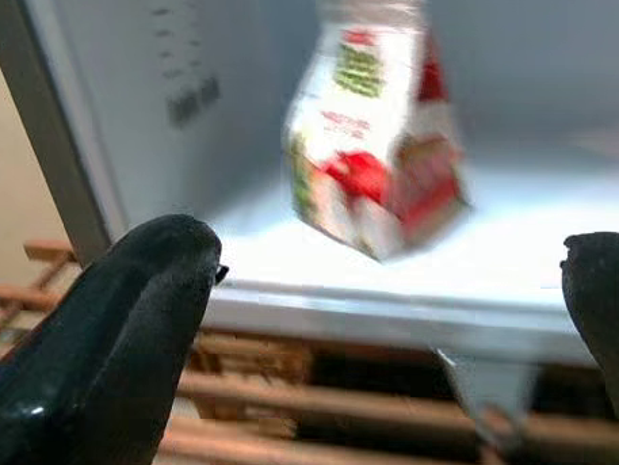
Input: How far does the camera sit from the spot at (148, 452)? Report lengths in centimetres.
Output: 7.9
Input: Estimate the distance from the camera to the spot at (365, 175). Report lengths in centimetres.
Output: 28.4
Input: Estimate how far the spot at (324, 411) lies from the spot at (381, 80) in the physical scene. Report lengths in centimetres.
Output: 17.0
Input: hey which is further back, the spot at (592, 240) or the spot at (324, 411)
Output: spot at (324, 411)
Input: What's the distance to the spot at (520, 357) from the camera position? Report lengths in centimetres.
Output: 26.5
Input: What's the distance from my viewpoint to the spot at (381, 80)? Report lengths in centimetres.
Output: 27.6
